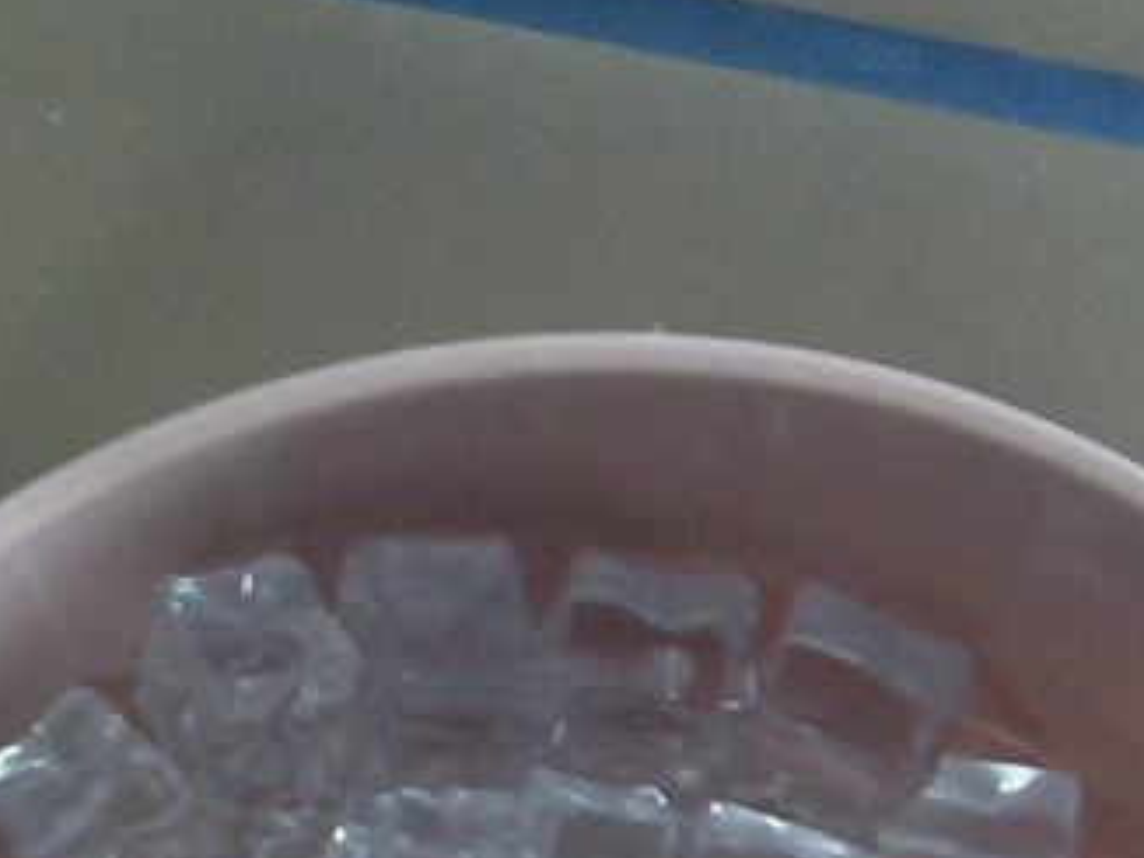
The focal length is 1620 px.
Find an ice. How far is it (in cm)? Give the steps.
Position in the image: (78, 789)
Opposite edges: (22, 738), (133, 849)
Size in the image = √((133 - 22)² + (849 - 738)²) = 157 px
True size ≈ 1.8 cm
Distance = focal length · true size / size in the image = 1620 · 1.8 / 157 = 18.6 cm
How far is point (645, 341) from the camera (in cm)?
14.1
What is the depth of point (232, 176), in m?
0.236
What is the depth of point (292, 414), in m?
0.141
